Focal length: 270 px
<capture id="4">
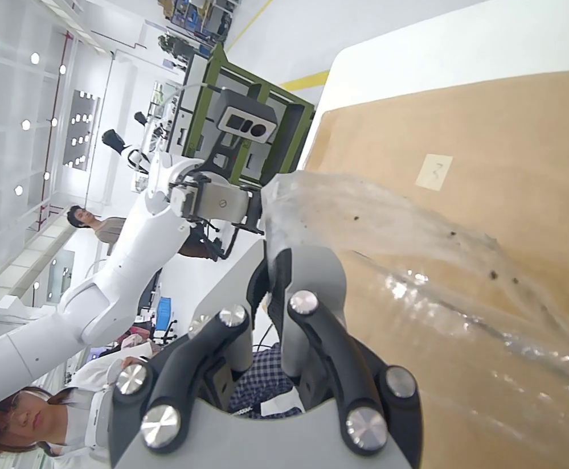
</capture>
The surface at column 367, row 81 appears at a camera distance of 49.0 centimetres.
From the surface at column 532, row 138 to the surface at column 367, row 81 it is 43.8 centimetres.
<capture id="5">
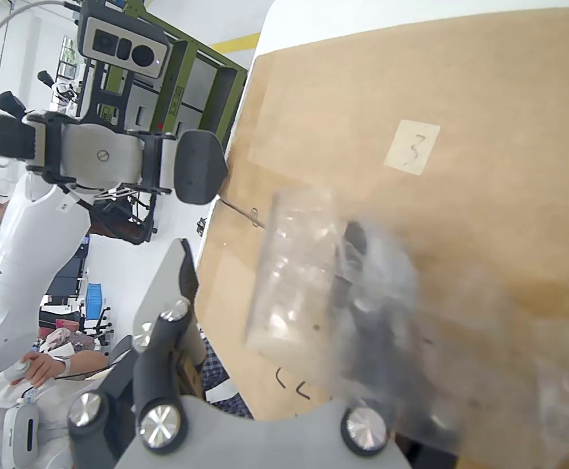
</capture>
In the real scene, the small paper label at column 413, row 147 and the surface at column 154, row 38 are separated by 22.8 centimetres, point to point.
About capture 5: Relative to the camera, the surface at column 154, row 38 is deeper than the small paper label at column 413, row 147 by 10.2 centimetres.
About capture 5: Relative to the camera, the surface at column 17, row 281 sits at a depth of 30.6 centimetres.
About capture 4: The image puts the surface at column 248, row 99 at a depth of 29.1 centimetres.
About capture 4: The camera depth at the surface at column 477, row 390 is 12.0 centimetres.
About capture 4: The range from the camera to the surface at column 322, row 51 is 203.6 centimetres.
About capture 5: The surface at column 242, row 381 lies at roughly 19.3 centimetres from the camera.
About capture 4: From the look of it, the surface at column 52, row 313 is 44.0 centimetres from the camera.
